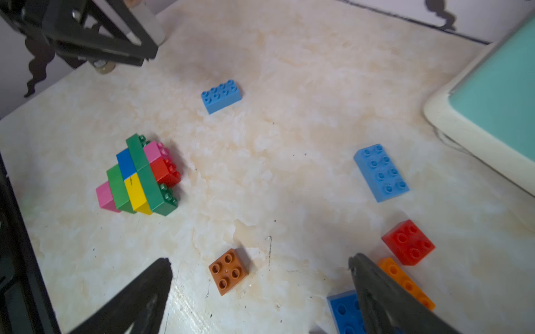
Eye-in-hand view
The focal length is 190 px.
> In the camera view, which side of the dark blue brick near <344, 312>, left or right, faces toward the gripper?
left
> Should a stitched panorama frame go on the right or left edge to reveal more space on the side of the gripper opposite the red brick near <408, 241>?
left
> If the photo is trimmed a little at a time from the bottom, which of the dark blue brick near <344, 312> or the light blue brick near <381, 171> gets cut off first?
the dark blue brick
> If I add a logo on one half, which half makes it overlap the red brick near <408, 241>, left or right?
right
